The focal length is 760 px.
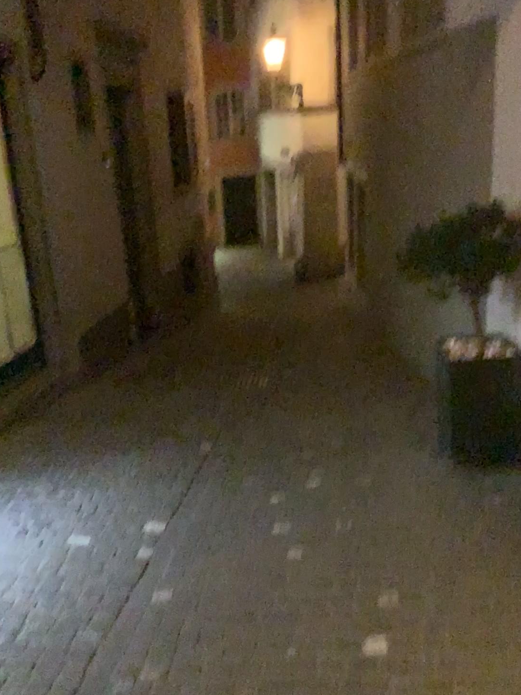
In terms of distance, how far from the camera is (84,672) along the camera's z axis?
2.72 m

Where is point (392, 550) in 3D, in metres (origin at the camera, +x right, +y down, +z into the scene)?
(0.63, 0.97, 3.61)

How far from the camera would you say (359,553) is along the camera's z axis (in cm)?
361

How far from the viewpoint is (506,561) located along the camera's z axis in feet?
11.0

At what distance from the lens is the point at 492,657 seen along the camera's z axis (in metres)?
2.66

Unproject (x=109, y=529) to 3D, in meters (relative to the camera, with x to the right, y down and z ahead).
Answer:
(-0.77, 0.93, 3.88)

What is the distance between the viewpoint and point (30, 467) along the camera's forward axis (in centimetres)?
461

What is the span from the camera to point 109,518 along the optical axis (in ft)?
13.0

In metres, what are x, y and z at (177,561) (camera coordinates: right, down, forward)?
(-0.40, 1.03, 3.64)

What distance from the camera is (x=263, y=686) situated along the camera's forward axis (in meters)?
2.54

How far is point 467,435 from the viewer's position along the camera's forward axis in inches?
170

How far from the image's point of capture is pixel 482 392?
427cm
